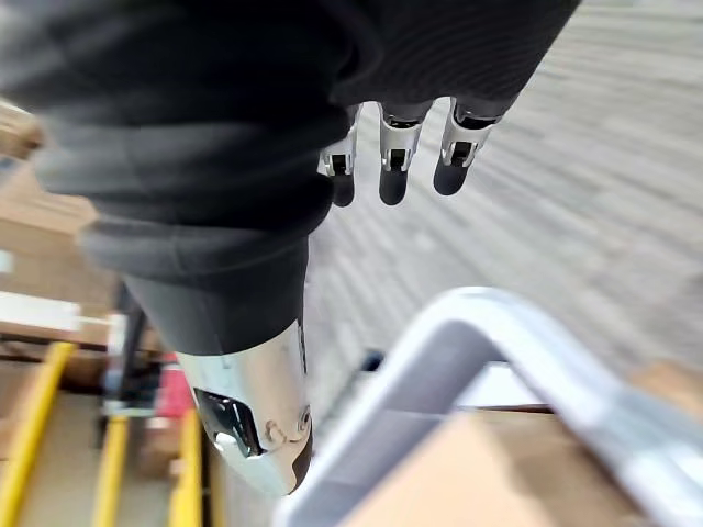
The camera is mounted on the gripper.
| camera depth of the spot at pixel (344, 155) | 149 mm |
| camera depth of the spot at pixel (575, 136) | 739 mm |
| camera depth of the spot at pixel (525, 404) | 173 mm |
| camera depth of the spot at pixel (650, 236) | 577 mm |
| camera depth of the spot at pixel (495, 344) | 198 mm |
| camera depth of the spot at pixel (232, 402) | 72 mm |
